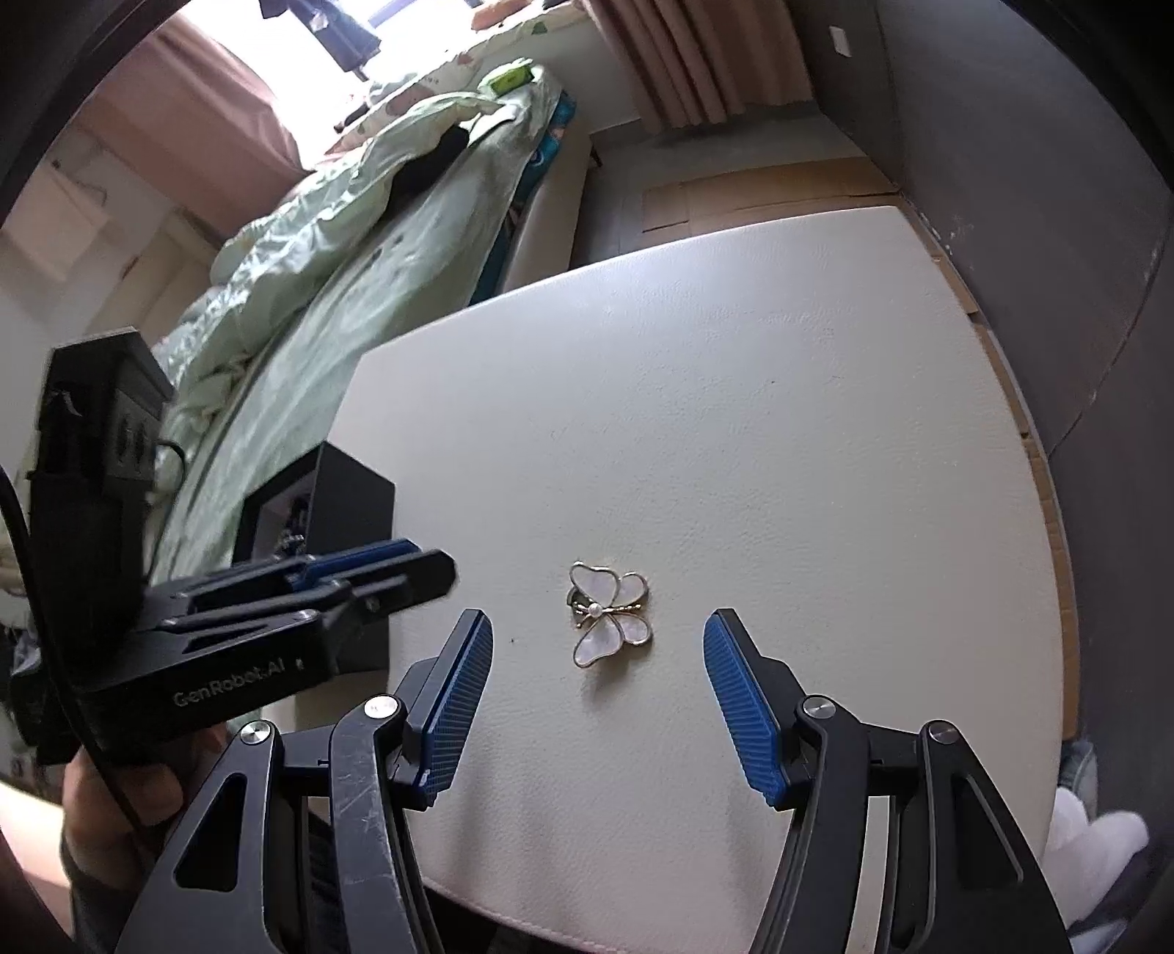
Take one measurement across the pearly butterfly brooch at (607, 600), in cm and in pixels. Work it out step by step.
True size ≈ 3.4 cm
Endpoints: (605, 567), (612, 654)
Apparent size = √((612 − 605)² + (654 − 567)²) = 87 px
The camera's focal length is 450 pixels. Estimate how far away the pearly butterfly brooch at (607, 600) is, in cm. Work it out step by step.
Depth = focal length × true size / apparent size = 450 × 3.4 / 87 = 17.6 cm
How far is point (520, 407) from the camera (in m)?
0.238
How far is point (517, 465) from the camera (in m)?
0.222
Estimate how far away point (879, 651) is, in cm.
12.0
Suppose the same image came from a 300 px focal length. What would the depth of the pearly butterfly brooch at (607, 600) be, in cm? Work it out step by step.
Depth = focal length × true size / apparent size = 300 × 3.4 / 87 = 11.7 cm
